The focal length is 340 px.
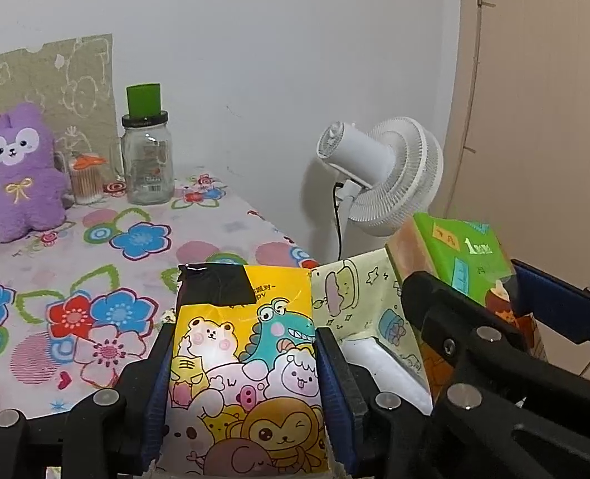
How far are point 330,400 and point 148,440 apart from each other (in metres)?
0.050

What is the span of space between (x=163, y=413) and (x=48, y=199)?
469 millimetres

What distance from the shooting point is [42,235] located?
0.401 m

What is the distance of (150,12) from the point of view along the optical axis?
18.51 inches

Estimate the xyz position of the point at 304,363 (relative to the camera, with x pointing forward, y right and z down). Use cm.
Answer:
(9.9, 0.4, 3.8)

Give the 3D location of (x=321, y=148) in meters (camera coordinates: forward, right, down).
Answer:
(0.730, 0.061, -0.196)

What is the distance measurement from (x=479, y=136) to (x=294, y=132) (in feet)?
2.169

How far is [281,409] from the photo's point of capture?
9.0cm

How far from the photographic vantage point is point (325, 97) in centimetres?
78.3

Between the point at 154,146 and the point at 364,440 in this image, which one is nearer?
the point at 364,440

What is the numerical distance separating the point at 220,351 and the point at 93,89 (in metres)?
0.581

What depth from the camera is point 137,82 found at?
52.4cm

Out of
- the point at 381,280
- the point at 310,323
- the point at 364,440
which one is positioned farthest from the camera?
the point at 381,280

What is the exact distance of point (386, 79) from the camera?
867 mm

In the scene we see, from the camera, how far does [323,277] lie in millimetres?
234

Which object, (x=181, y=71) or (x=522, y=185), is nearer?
(x=181, y=71)

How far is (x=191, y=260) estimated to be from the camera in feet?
1.285
